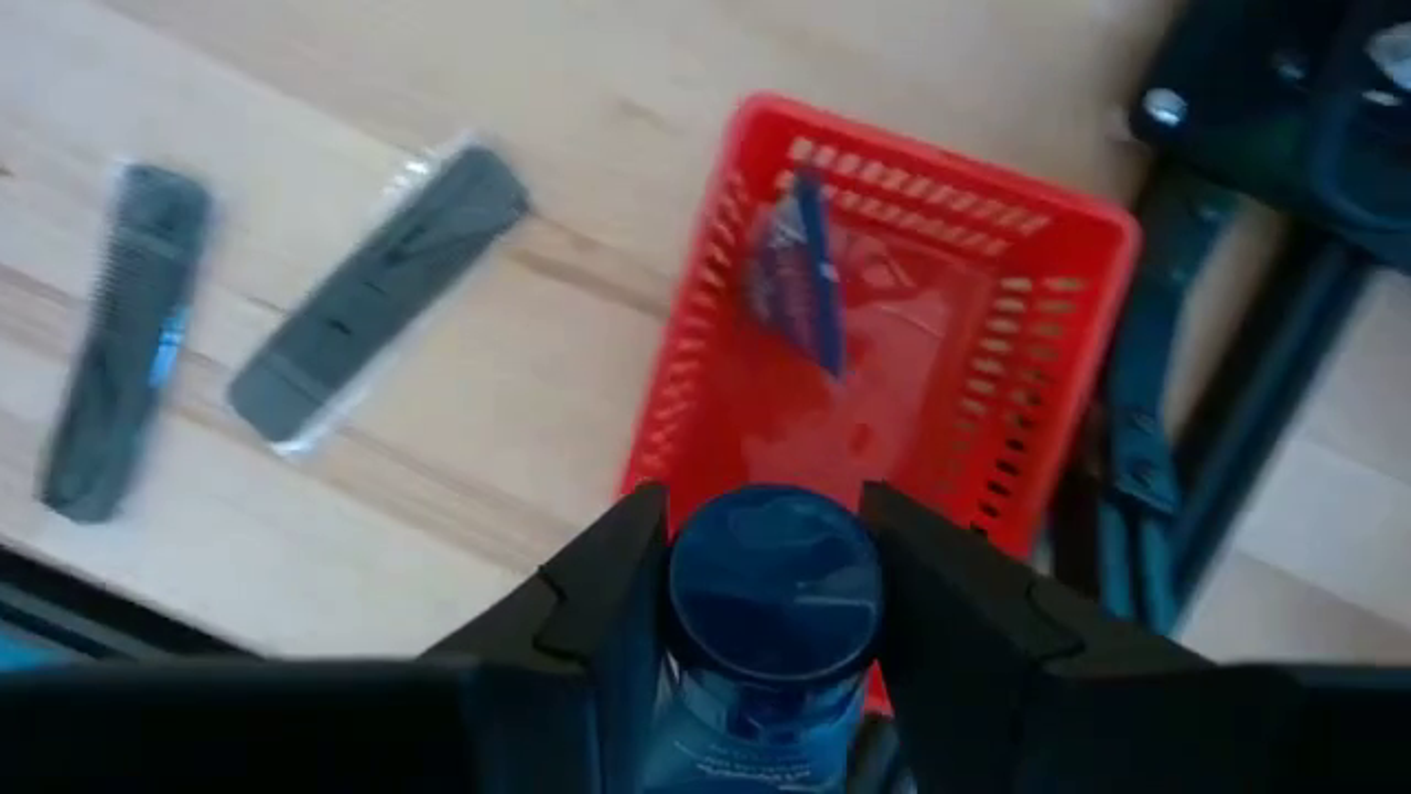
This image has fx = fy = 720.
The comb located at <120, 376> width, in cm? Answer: 3.0cm
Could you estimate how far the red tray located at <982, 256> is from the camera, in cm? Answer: 23.9cm
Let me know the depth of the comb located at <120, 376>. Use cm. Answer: 24.7cm
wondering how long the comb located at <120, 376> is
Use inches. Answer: 5.0in
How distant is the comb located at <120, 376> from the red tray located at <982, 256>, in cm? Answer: 29.9cm
